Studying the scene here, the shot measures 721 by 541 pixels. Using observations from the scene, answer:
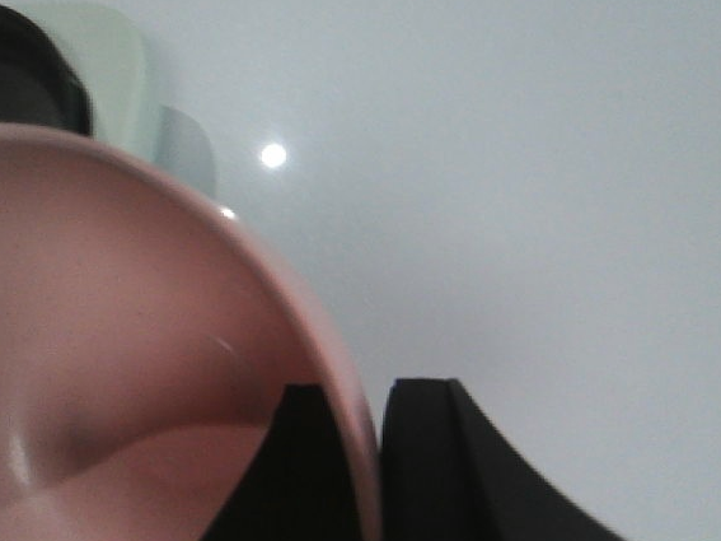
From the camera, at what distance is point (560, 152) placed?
0.312 metres

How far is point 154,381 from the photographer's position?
0.495 feet

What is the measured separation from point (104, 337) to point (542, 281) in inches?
8.09

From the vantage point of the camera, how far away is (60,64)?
26.3cm

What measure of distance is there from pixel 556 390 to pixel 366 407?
0.196m

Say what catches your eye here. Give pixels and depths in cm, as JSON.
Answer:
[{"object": "bowl", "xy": [121, 376], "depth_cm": 15.1}]

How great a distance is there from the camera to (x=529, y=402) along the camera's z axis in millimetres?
278

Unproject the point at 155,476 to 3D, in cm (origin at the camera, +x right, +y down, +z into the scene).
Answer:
(-4.9, 5.0, 15.3)

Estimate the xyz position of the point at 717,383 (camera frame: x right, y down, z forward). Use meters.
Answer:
(0.154, 0.049, 0.274)

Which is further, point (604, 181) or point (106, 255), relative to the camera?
point (604, 181)

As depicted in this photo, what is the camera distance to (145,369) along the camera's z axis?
0.150m

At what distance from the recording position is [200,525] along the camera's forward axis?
0.482 feet

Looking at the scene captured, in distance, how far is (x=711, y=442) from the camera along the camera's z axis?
10.54 inches

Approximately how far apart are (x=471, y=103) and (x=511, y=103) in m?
0.021

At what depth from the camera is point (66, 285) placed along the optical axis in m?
0.142

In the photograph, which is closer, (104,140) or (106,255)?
(106,255)

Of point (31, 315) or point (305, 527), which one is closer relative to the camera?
point (305, 527)

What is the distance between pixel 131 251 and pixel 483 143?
0.731 feet
